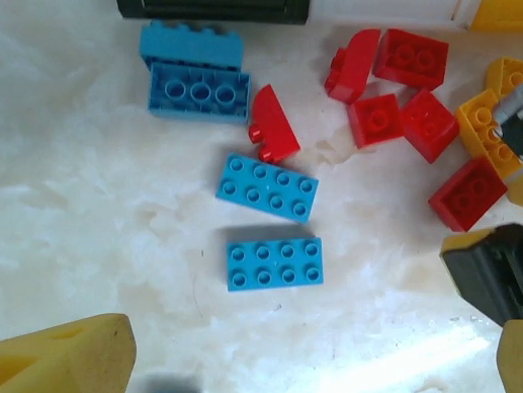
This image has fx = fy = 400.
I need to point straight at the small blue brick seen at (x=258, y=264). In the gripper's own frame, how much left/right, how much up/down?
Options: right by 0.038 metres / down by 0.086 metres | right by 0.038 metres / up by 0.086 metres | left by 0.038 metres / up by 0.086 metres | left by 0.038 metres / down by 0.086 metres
left by 0.038 metres / down by 0.086 metres
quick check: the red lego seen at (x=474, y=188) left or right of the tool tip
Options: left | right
right
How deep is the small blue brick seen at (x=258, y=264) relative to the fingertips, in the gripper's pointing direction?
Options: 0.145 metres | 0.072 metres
0.145 metres
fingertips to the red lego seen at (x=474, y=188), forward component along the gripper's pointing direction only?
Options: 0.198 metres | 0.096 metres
0.198 metres
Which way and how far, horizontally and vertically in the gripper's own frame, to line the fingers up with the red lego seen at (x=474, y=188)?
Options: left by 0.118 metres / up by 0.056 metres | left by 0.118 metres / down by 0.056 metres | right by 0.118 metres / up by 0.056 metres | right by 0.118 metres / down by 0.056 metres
right by 0.118 metres / down by 0.056 metres
